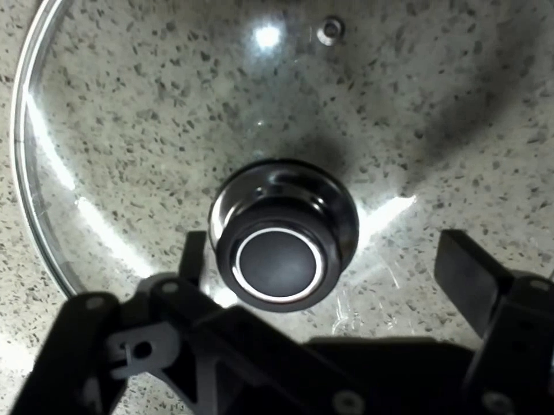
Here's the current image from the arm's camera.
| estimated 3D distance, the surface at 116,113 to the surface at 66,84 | 2.7 cm |
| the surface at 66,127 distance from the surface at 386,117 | 14.9 cm |
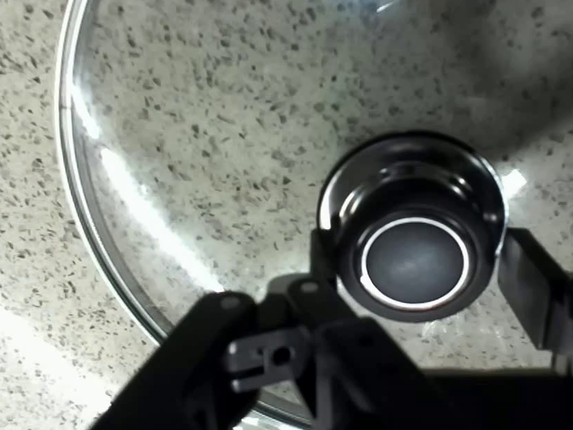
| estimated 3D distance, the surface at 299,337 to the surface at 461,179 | 7.7 cm |
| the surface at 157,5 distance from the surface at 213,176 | 6.8 cm |
